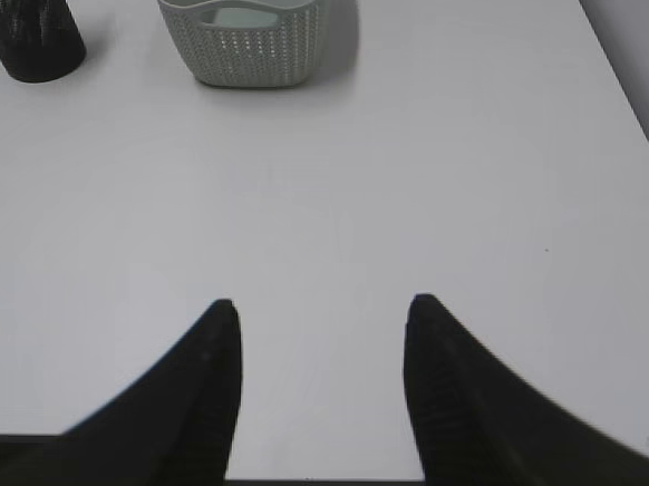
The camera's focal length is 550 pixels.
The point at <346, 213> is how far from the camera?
414 millimeters.
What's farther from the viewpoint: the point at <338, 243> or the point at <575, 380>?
The point at <338, 243>.
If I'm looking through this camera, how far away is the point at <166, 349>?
352 millimeters.
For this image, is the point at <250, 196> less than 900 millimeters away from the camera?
Yes.
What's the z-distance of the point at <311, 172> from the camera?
441 millimeters.
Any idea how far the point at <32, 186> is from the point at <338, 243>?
251 millimeters.
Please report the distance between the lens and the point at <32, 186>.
442 millimeters.
